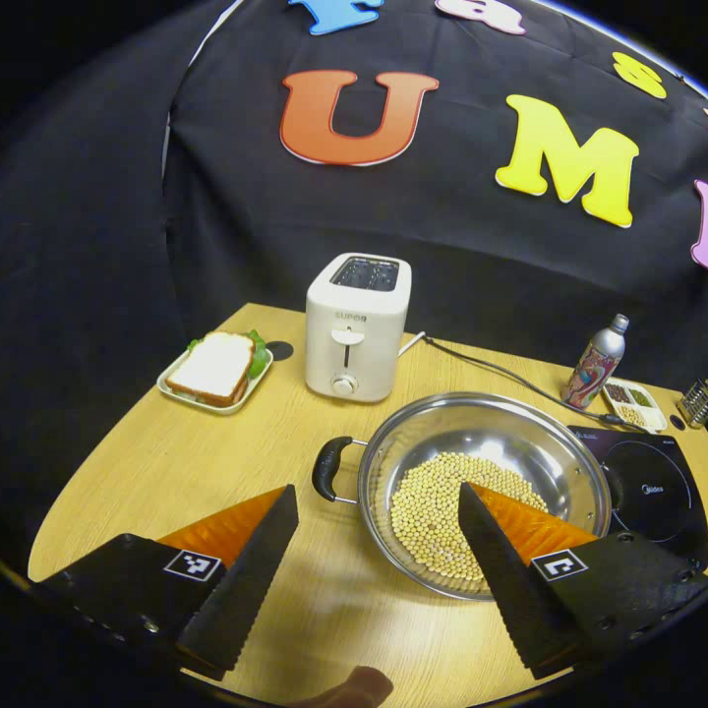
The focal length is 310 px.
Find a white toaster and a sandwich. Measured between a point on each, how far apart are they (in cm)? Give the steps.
White toaster: at (359, 291), depth ≈ 36.4 cm
Sandwich: at (227, 357), depth ≈ 38.9 cm
Difference in the image plane ≈ 20.3 cm
Depth difference = 38.9 - 36.4 = 2.5 cm
Straight-line distance = √(difference in the image plane² + depth difference²) = √(20.3² + 2.5²) = 20.5 cm
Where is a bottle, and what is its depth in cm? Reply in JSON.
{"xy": [604, 352], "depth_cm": 39.5}
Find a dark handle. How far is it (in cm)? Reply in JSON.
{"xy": [328, 455], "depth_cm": 26.3}
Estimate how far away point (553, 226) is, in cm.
53.9
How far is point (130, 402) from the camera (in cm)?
55.2
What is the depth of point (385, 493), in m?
0.280
